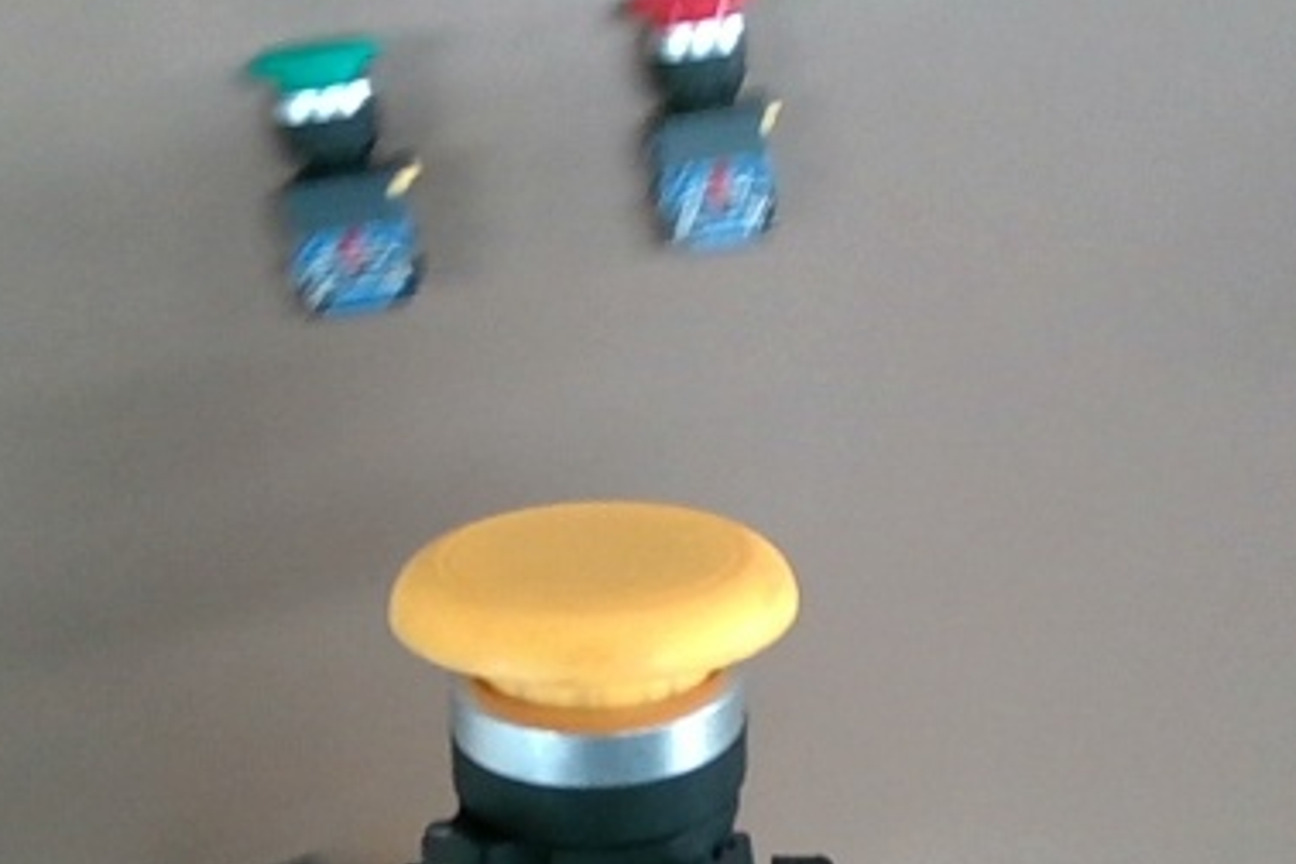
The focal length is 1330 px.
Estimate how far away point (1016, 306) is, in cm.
46.2
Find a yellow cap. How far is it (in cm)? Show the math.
Location: (577, 601)
Edges: (392, 605), (797, 605)
Span in the image = 797 - 392 = 405 px
True span ≈ 3.9 cm
Depth = focal length × true span / span in the image = 1330 × 3.9 / 405 = 12.8 cm
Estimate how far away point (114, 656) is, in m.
0.453
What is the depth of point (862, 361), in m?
0.460
